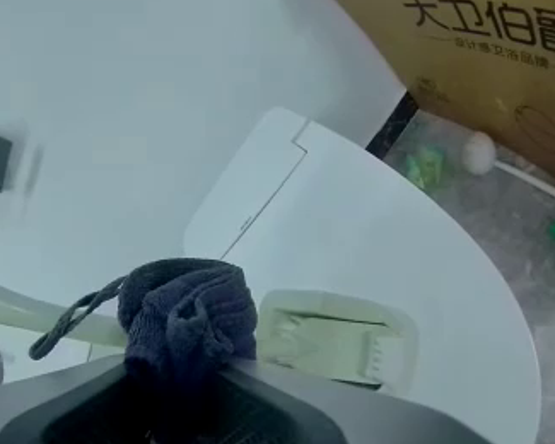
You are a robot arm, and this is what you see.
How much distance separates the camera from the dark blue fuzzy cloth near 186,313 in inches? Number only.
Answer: 4
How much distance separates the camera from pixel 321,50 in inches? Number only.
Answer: 25
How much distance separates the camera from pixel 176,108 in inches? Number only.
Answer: 22
